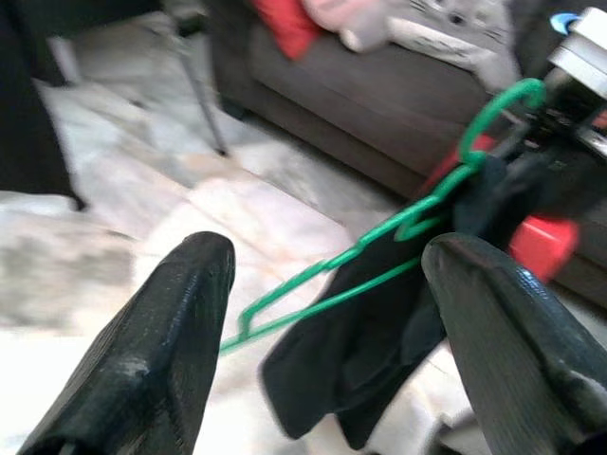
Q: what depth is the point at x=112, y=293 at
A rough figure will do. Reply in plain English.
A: Around 906 millimeters.
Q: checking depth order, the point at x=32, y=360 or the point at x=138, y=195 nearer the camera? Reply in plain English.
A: The point at x=32, y=360 is nearer the lens.
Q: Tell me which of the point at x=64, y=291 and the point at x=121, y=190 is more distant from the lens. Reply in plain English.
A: The point at x=121, y=190, I'd say.
